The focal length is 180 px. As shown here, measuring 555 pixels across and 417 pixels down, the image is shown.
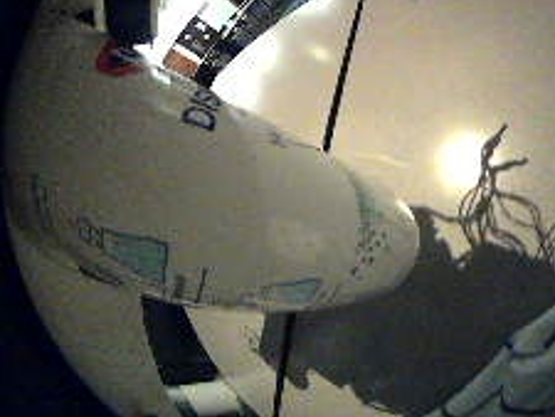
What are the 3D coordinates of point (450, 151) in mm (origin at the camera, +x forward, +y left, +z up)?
(81, -109, 32)

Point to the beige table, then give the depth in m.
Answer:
[477,48], 0.051 m

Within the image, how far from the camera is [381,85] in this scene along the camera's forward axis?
126mm

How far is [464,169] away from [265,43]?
583mm

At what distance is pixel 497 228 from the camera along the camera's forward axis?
0.190ft

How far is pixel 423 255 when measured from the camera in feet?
0.306

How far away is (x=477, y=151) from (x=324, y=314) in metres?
0.167

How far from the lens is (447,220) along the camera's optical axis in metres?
0.083

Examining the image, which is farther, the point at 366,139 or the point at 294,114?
the point at 294,114

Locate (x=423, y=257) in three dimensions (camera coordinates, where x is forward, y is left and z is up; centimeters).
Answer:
(9.3, -8.6, -3.7)

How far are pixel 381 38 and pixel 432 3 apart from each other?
88 mm

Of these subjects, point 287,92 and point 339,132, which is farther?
point 287,92

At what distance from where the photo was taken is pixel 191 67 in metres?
3.909

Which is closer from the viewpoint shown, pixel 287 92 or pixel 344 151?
pixel 344 151

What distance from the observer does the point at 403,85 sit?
0.355 feet

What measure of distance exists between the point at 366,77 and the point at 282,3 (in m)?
4.667

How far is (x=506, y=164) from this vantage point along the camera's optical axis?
5.1 cm

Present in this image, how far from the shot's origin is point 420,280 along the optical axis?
0.093 m

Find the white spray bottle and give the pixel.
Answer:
(205, 196)

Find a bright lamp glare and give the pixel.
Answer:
[462, 159]
